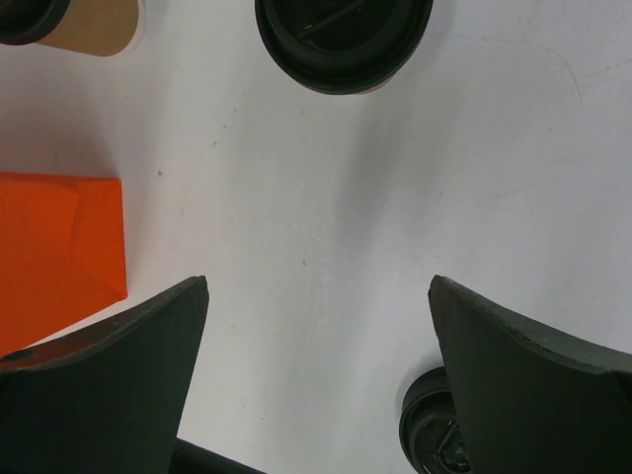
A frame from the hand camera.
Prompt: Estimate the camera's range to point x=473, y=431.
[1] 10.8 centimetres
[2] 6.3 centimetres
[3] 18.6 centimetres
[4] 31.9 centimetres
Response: [1]

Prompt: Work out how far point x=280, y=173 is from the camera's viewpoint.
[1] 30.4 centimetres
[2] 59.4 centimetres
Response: [1]

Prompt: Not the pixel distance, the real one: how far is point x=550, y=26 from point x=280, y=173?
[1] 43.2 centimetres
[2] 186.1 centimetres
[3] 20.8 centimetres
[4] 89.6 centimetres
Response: [3]

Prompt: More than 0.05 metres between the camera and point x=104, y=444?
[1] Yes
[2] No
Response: [1]

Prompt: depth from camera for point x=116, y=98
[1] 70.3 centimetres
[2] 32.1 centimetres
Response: [2]

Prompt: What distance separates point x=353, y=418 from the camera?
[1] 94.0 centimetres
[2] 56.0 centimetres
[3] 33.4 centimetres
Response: [3]

